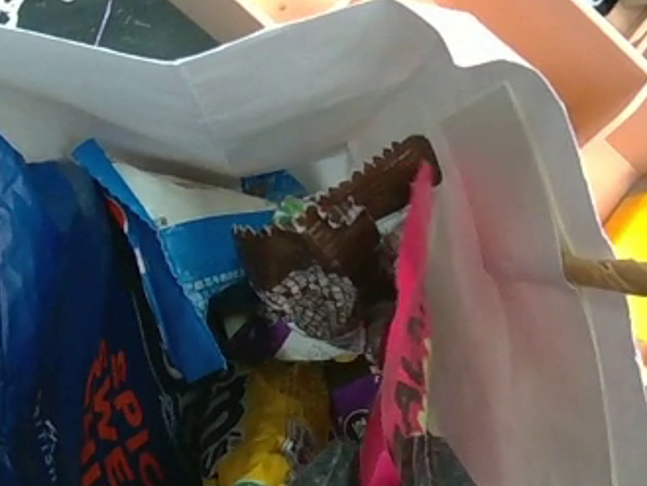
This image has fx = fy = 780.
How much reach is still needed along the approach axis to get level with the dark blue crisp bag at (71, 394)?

1.1 centimeters

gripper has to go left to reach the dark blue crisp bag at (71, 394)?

yep

